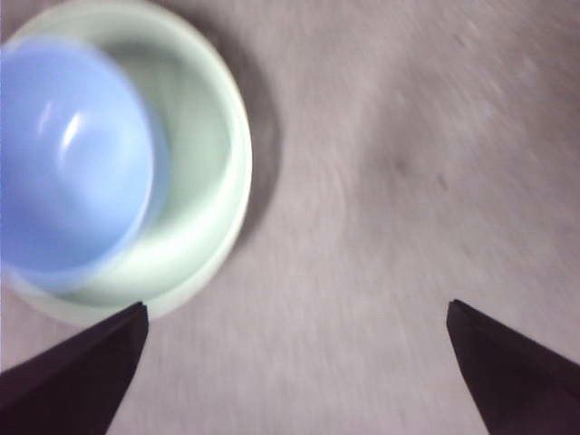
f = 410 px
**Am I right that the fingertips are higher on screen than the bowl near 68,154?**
no

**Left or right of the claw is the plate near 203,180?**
left

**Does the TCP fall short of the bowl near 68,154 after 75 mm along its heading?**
yes

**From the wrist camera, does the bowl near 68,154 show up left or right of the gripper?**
left

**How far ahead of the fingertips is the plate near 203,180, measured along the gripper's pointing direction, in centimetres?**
14.7

